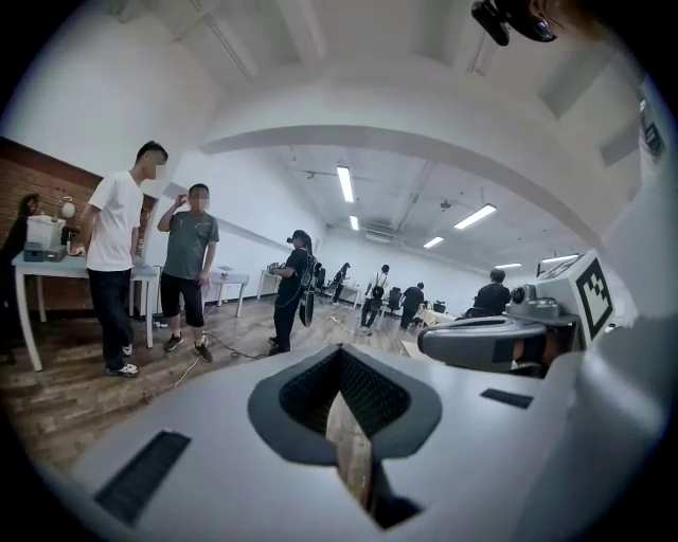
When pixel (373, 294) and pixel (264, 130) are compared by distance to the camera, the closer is pixel (264, 130).
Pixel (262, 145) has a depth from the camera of 3.7 ft.
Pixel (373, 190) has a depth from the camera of 11.5 ft.
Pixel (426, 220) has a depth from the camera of 14.2 ft.
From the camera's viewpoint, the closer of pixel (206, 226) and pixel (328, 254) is pixel (206, 226).
